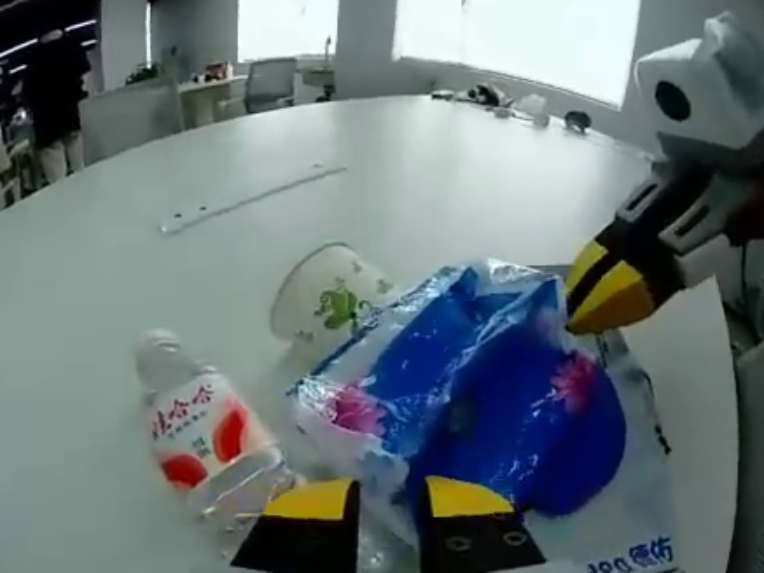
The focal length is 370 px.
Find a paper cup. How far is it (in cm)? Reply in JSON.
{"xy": [329, 294], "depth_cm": 20.0}
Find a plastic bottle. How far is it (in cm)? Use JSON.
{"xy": [215, 451], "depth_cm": 12.2}
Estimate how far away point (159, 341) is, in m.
0.178
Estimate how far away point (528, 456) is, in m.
0.139
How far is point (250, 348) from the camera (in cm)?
23.7
